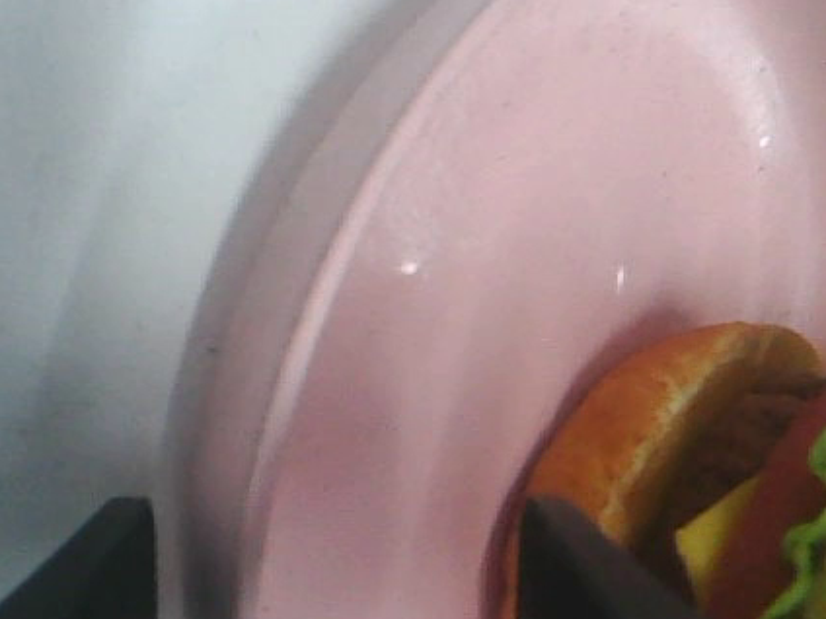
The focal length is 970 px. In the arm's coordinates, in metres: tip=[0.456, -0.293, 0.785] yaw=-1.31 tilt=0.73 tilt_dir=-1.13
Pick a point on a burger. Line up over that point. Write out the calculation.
Burger: at (729, 489)
Spot straight below the gripper: (220, 501)
Gap right in the picture ~ 0.076 m
Gap up in the picture ~ -0.008 m
Picture right, in the arm's axes = (cos(yaw), sin(yaw)) = (cos(-1.31), sin(-1.31)) = (0.258, -0.966)
Picture up, in the arm's axes = (-sin(yaw), cos(yaw)) = (0.966, 0.258)
Move = gap right * picture right + gap up * picture up = 0.076 * (0.258, -0.966) + (-0.008) * (0.966, 0.258) = (0.012, -0.075) m
Goal = tip + move = (0.456, -0.293) + (0.012, -0.075) = (0.468, -0.368) m
Distance to move = sqrt(0.012**2 + (-0.075)**2) = 0.076 m
Already lined up (within 0.02 m)? 0.076 >= 0.02, so no
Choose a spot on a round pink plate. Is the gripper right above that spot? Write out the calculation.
Round pink plate: at (593, 158)
Spot straight below the gripper: (220, 501)
Gap right in the picture ~ 0.091 m
Gap up in the picture ~ 0.044 m
Picture right, in the arm's axes = (cos(yaw), sin(yaw)) = (cos(-1.31), sin(-1.31)) = (0.258, -0.966)
Picture up, in the arm's axes = (-sin(yaw), cos(yaw)) = (0.966, 0.258)
Move = gap right * picture right + gap up * picture up = 0.091 * (0.258, -0.966) + 0.044 * (0.966, 0.258) = (0.066, -0.077) m
Goal = tip + move = (0.456, -0.293) + (0.066, -0.077) = (0.522, -0.370) m
Distance to move = sqrt(0.066**2 + (-0.077)**2) = 0.101 m
Lined up (within 0.02 m)? 0.101 >= 0.02, so no
